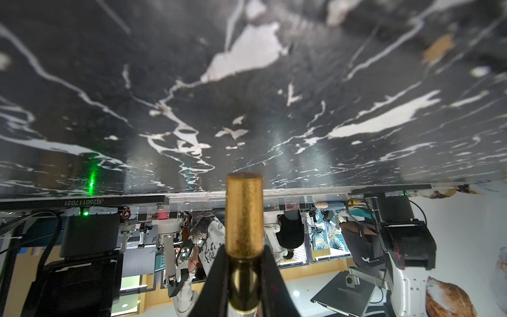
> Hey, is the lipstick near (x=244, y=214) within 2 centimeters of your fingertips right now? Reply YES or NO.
NO
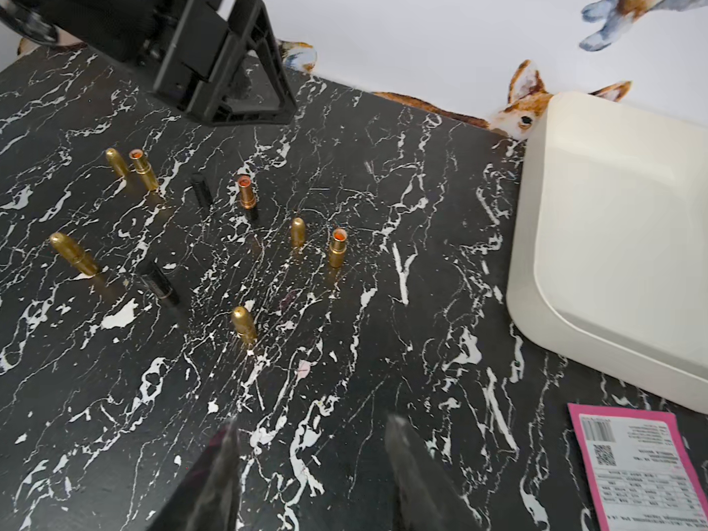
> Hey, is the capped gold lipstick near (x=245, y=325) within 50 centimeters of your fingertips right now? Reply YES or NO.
YES
